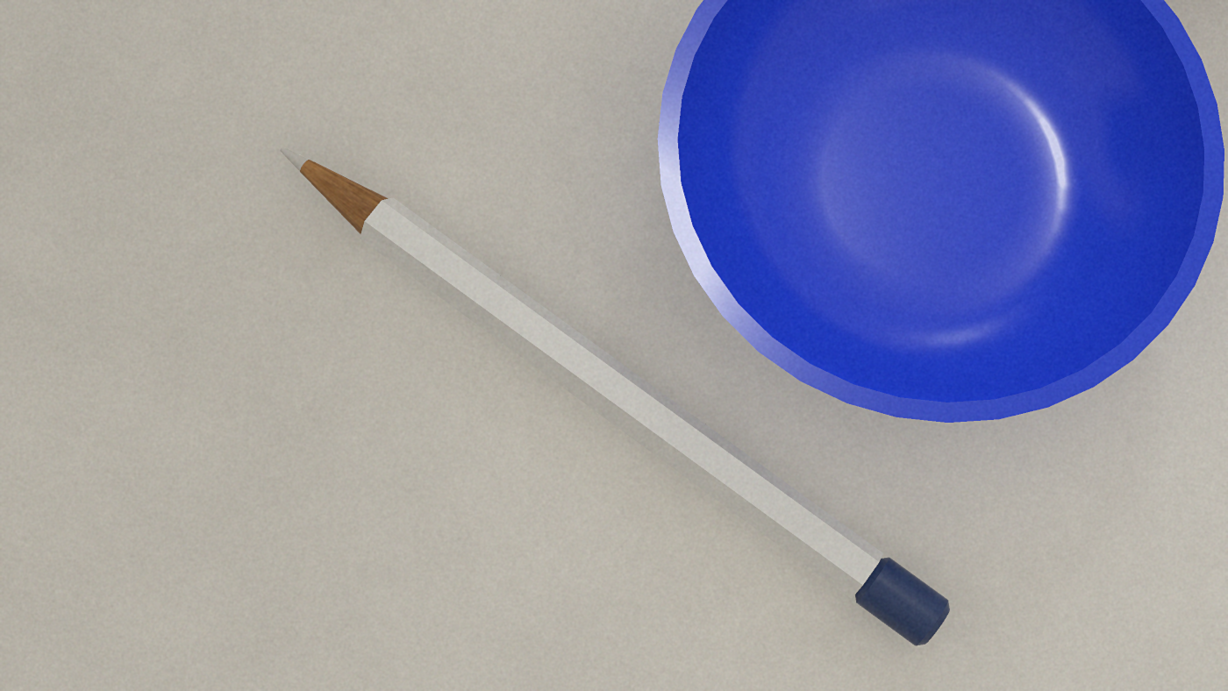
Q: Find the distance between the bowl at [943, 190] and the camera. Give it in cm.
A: 26.9 cm
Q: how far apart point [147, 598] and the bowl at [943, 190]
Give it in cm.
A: 14.0 cm
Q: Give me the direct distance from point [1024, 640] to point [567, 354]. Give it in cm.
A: 8.2 cm
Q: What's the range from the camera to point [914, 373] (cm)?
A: 25.5 cm
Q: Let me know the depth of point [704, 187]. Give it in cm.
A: 26.0 cm
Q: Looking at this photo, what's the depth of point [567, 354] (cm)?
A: 25.8 cm
